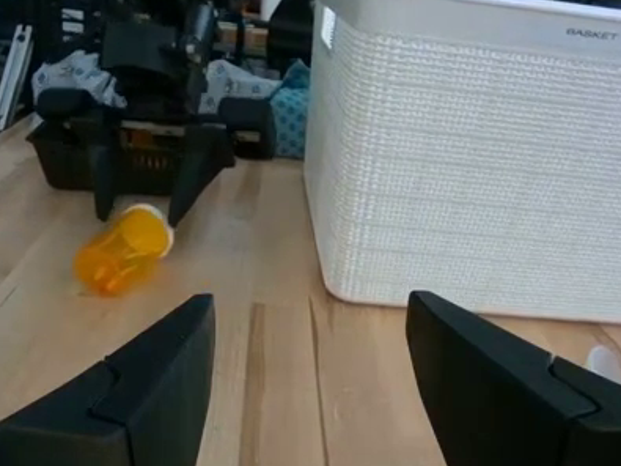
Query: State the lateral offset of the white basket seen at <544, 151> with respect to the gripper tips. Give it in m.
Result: right 0.160m
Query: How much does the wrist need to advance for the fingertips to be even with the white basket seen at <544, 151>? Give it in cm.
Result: 22.3cm
